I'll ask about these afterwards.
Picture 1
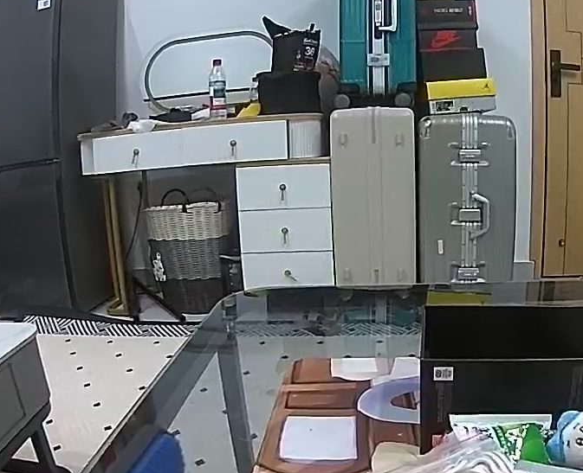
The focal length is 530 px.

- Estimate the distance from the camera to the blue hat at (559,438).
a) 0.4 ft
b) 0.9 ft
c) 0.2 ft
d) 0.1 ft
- b
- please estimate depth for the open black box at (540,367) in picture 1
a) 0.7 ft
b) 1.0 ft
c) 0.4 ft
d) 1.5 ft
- b
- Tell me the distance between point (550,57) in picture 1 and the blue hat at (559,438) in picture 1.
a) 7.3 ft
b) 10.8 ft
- a
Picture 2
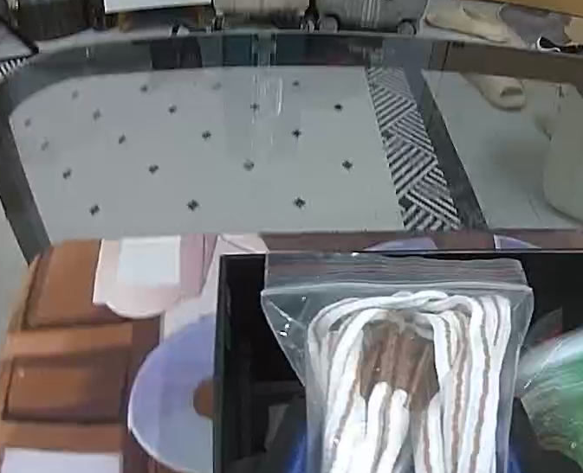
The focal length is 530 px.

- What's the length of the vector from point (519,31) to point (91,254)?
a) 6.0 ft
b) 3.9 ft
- a
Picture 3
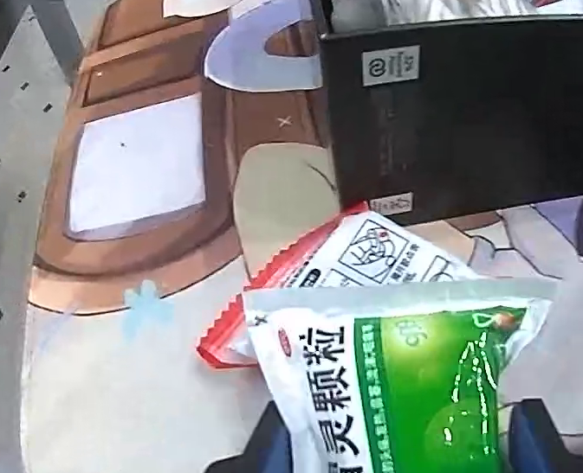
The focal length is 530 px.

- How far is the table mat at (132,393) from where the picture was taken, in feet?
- 0.5 ft
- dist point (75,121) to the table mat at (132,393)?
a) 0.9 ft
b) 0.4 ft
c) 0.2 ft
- b
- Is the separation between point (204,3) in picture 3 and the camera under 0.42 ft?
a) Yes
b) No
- b
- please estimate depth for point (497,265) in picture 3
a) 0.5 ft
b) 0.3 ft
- a
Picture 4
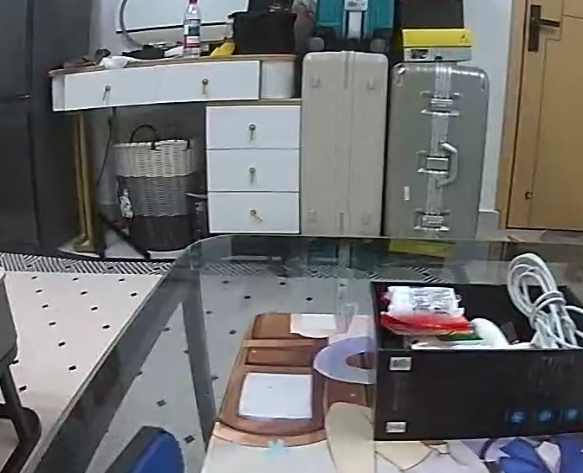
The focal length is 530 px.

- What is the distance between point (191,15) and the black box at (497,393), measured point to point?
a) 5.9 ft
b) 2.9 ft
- a
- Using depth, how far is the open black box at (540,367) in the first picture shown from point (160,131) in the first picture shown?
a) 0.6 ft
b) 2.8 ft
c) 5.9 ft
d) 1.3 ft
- c
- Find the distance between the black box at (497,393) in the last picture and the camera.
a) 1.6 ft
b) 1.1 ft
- b
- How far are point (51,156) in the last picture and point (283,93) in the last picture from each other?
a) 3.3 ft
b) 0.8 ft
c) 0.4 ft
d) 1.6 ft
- a
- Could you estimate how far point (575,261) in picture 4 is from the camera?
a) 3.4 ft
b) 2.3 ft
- b
